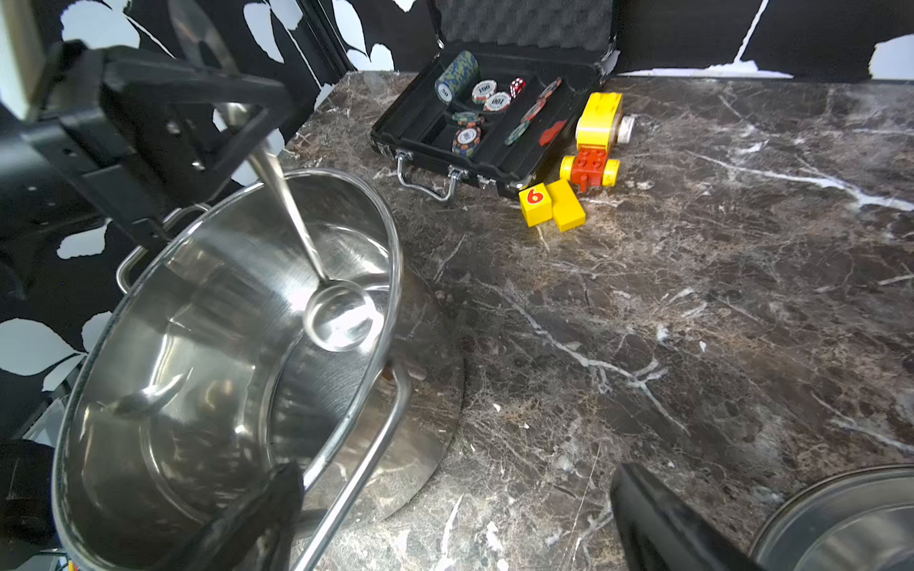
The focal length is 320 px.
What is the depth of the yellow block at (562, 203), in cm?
38.4
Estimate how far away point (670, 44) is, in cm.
40.9
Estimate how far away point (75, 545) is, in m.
0.17
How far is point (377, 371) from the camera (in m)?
0.15
